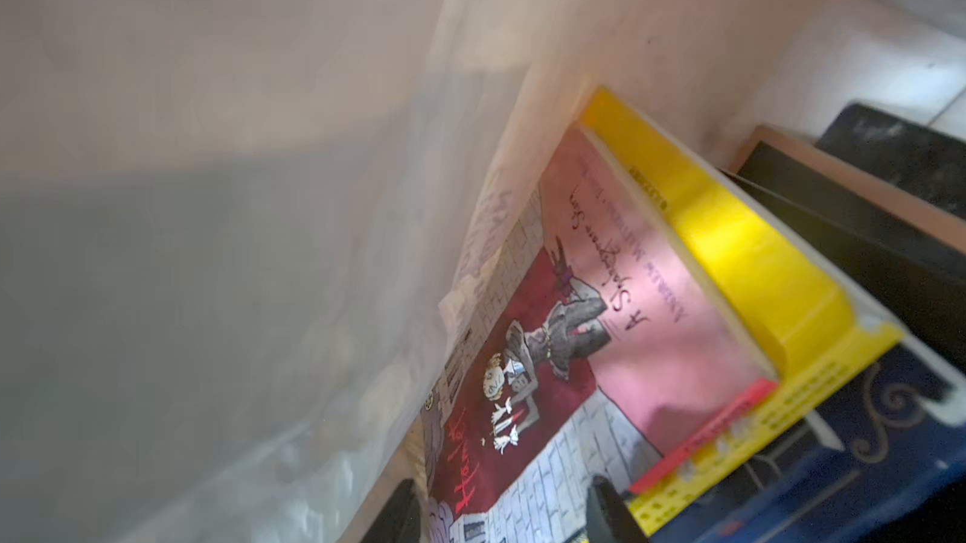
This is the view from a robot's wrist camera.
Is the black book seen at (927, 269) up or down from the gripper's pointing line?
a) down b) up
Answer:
b
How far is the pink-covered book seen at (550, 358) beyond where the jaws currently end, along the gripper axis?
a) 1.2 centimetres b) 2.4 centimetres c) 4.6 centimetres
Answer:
c
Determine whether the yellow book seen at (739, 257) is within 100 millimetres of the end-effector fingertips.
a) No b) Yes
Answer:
b
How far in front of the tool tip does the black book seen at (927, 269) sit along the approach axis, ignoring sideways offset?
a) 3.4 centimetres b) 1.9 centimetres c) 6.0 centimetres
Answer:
a
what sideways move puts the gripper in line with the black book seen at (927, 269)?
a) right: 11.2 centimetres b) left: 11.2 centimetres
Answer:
a
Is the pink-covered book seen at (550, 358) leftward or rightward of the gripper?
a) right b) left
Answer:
a
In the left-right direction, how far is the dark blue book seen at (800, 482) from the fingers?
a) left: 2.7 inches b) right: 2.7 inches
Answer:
b
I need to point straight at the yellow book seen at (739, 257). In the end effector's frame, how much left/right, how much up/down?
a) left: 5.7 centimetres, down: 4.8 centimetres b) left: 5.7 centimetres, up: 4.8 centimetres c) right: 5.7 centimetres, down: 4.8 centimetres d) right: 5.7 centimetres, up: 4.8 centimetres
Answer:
d
